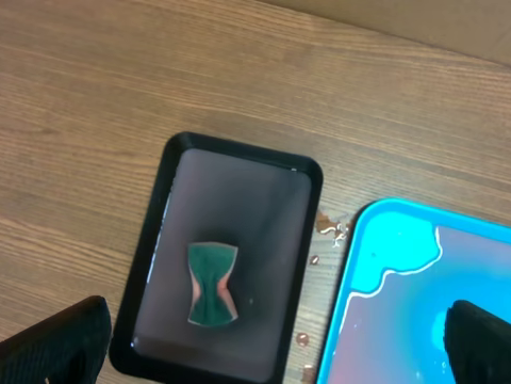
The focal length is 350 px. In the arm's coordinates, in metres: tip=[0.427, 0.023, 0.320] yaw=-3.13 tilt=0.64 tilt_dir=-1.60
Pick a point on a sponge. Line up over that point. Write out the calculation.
Sponge: pixel (211, 256)
Going straight down, the gripper lands at: (268, 272)
Error right in the picture ≈ -0.064 m
Error up in the picture ≈ 0.017 m
Picture right, in the arm's axes = (cos(yaw), sin(yaw)) = (cos(-3.13), sin(-3.13)) = (-1.000, -0.012)
Picture up, in the arm's axes = (-sin(yaw), cos(yaw)) = (0.012, -1.000)
Move = error right × picture right + error up × picture up = -0.064 × (-1.000, -0.012) + 0.017 × (0.012, -1.000) = (0.064, -0.016) m
Target = tip + move = (0.427, 0.023) + (0.064, -0.016) = (0.491, 0.007) m
Length of the move = √(0.064² + (-0.016)²) = 0.066 m
Lined up to begin with (within 0.02 m)? 0.066 ≥ 0.02, so no
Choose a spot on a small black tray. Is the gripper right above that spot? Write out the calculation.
Small black tray: pixel (138, 364)
Going straight down, the gripper lands at: (268, 272)
Error right in the picture ≈ -0.145 m
Error up in the picture ≈ -0.104 m
Picture right, in the arm's axes = (cos(yaw), sin(yaw)) = (cos(-3.13), sin(-3.13)) = (-1.000, -0.012)
Picture up, in the arm's axes = (-sin(yaw), cos(yaw)) = (0.012, -1.000)
Move = error right × picture right + error up × picture up = -0.145 × (-1.000, -0.012) + (-0.104) × (0.012, -1.000) = (0.144, 0.106) m
Target = tip + move = (0.427, 0.023) + (0.144, 0.106) = (0.571, 0.129) m
Length of the move = √(0.144² + 0.106²) = 0.179 m
Lined up (within 0.02 m)? 0.179 ≥ 0.02, so no
